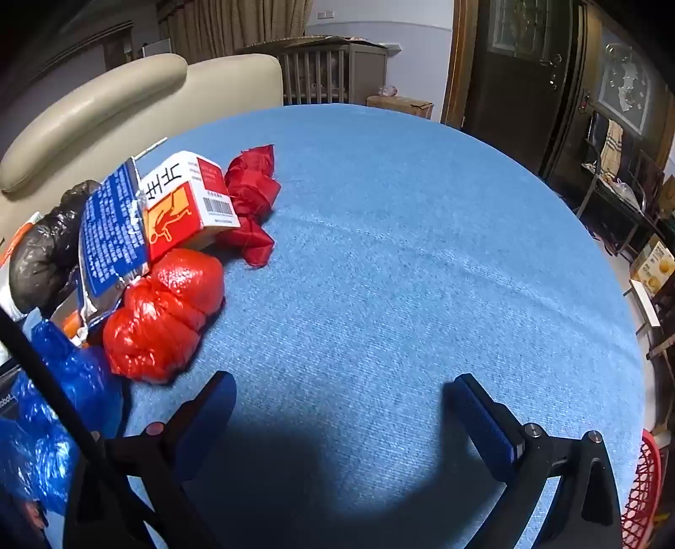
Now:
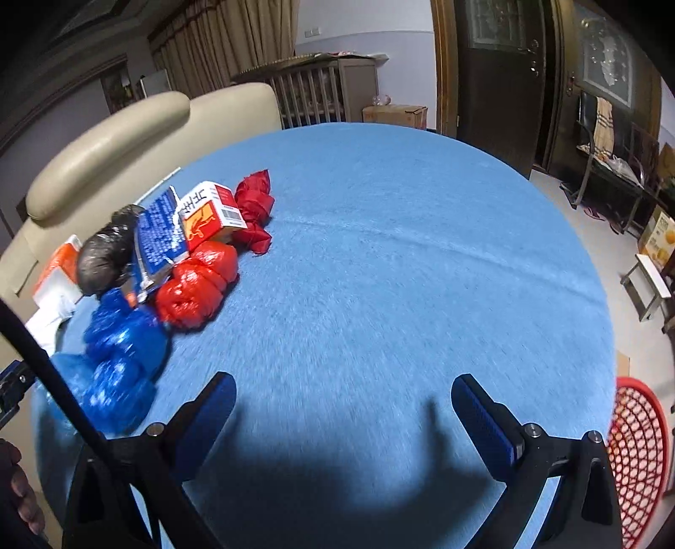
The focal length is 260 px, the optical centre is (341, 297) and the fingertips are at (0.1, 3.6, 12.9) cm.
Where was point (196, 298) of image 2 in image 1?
[157, 348]
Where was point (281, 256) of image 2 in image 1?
[288, 274]
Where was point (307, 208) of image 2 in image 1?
[323, 204]
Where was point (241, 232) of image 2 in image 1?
[231, 232]
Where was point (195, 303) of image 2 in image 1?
[155, 355]
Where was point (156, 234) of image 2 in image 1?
[103, 232]
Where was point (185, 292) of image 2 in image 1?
[139, 340]
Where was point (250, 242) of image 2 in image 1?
[244, 247]
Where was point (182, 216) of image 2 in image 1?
[142, 205]
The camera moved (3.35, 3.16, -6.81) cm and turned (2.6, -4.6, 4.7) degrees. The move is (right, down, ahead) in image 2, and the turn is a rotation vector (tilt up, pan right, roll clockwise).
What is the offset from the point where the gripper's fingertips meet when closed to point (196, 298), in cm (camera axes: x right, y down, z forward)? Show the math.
In image 1: (157, 348)
Lens distortion: too large to triangulate
Depth ≈ 16.1 cm
Right of the camera ≈ -10.1 cm
Down from the camera ≈ 0.1 cm
From the fingertips = (right, down, depth) - fingertips = (-10.1, 0.1, 16.1) - (0.1, 3.6, 12.9) = (-10.2, -3.5, 3.2) cm
Would closing now pinch that exact spot? no
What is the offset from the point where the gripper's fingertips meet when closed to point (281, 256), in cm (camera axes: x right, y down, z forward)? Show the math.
In image 1: (288, 274)
Lens distortion: small
With the camera's turn undone = (288, 274) rotated by (-2.6, 4.6, -4.7) degrees = (308, 290)
Parallax in y = 290 - 256 = 34 px
Pixels from centre = 290 - 297 = -7 px
Depth = (focal length × move down - pixels from centre × move ahead) / parallax = (260 × 3.16 - (-7) × (-6.81)) / 34 = (821.6 - 47.67) / 34 = 773.93 / 34 = 22.8 cm
Right of the camera ≈ -5.4 cm
Down from the camera ≈ -3.7 cm
From the fingertips = (right, down, depth) - fingertips = (-5.4, -3.7, 22.8) - (0.1, 3.6, 12.9) = (-5.5, -7.3, 9.9) cm
Would closing now pinch that exact spot? no
